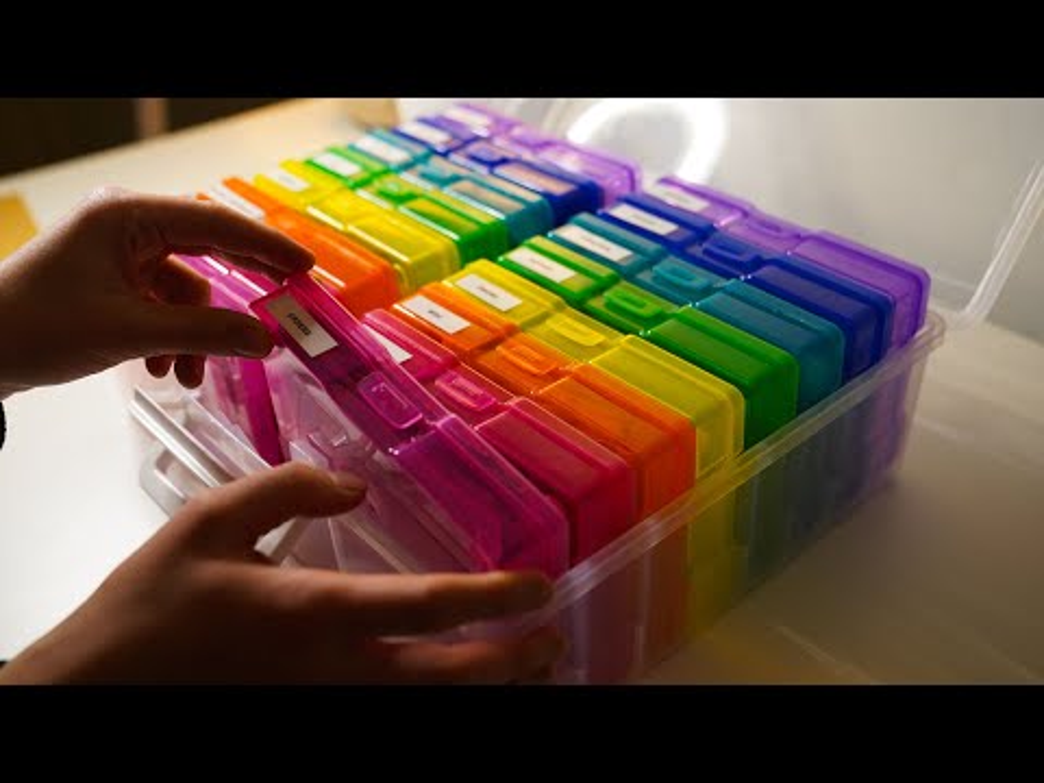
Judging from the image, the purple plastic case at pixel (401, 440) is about 16 centimetres long.
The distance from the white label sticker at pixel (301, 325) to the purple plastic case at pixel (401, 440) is 7 centimetres.
